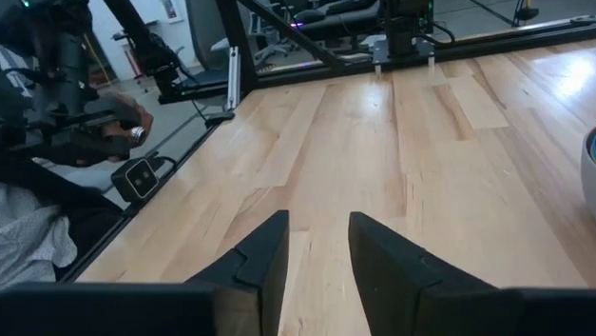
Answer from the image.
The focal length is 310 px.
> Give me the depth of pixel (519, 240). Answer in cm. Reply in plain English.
The distance from the camera to pixel (519, 240) is 24.9 centimeters.
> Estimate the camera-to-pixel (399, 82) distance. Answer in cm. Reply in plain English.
The z-distance from the camera to pixel (399, 82) is 59.5 centimeters.
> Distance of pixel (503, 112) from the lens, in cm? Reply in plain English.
Looking through the camera, pixel (503, 112) is about 41.9 centimeters away.
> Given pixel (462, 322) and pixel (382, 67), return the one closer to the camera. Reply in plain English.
Pixel (462, 322) and pixel (382, 67) differ in depth, and the closer of them is pixel (462, 322).
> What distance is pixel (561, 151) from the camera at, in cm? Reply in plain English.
The estimated depth of pixel (561, 151) from the camera is 32.7 centimeters.
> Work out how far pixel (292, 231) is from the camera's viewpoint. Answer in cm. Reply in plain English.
From where the picture was taken, pixel (292, 231) is about 31.5 centimeters away.
